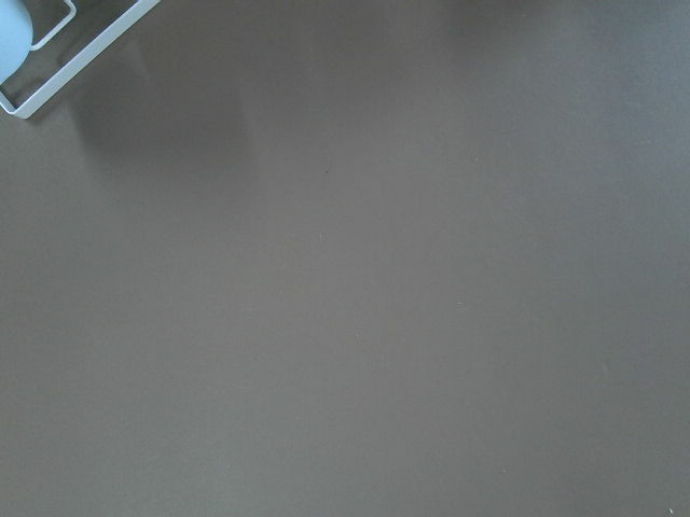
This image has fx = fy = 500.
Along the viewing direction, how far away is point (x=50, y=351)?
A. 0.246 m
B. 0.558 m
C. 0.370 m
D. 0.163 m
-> C
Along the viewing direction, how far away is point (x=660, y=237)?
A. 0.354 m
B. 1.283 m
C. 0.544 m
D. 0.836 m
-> A
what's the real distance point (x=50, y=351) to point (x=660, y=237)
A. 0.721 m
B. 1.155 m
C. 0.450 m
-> C
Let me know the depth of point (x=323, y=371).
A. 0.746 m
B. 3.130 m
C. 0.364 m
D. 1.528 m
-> C
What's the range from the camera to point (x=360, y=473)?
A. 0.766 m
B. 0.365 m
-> B
